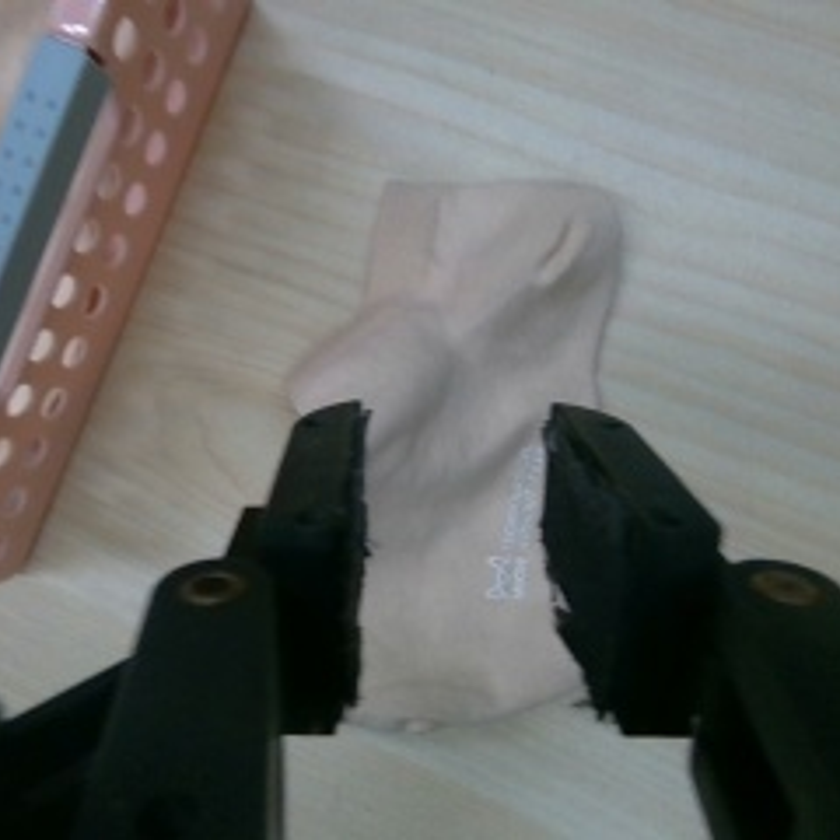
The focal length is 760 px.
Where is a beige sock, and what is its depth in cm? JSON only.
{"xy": [467, 348], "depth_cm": 21.4}
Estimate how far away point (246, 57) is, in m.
0.226
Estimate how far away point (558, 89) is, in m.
0.212
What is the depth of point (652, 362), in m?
0.207
